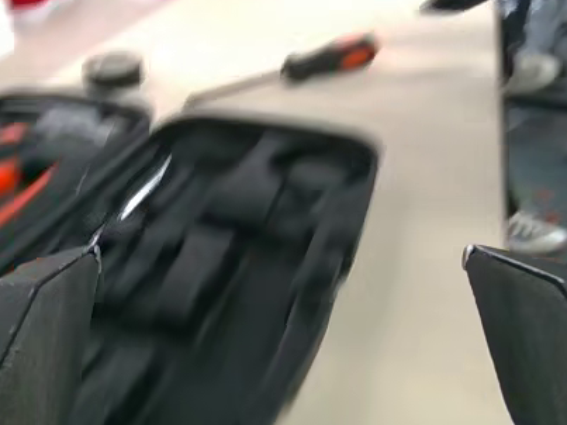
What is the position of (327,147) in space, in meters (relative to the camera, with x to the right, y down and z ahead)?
(0.025, -0.038, 0.336)

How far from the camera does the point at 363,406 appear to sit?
20.1cm

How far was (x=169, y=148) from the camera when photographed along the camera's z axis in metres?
0.343

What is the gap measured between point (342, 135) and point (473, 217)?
0.284ft

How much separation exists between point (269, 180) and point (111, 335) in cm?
12.2

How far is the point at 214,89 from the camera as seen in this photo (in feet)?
1.521

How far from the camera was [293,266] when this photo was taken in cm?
25.3

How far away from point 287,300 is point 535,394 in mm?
154

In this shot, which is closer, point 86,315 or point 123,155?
point 86,315

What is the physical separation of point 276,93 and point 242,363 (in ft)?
0.953

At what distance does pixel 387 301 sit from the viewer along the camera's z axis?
9.79 inches

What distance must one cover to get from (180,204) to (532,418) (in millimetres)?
222

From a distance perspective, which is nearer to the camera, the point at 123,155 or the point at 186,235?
the point at 186,235

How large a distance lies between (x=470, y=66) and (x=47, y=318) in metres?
0.478

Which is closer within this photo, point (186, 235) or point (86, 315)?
point (86, 315)

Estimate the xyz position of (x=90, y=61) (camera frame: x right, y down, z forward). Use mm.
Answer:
(-172, -135, 489)

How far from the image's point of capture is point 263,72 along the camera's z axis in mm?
492

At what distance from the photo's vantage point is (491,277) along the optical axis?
3.89 inches

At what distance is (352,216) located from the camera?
267 mm

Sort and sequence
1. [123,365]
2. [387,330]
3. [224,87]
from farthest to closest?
[224,87] > [387,330] > [123,365]

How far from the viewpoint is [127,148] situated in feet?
1.066

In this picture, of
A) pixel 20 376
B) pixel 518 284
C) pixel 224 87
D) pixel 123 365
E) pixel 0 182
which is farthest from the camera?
pixel 224 87

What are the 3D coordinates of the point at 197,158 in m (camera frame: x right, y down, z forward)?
(-0.052, -0.032, 0.336)
